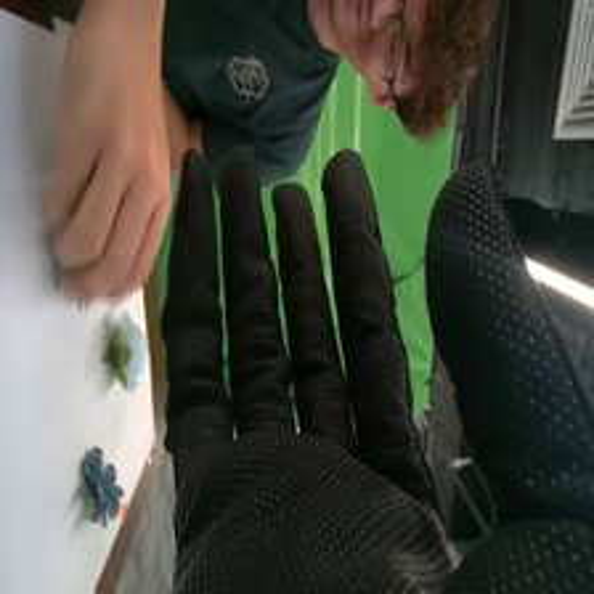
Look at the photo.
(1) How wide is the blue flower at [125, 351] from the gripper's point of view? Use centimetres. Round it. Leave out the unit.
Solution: 4
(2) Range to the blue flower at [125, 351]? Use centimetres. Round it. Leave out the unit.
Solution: 32
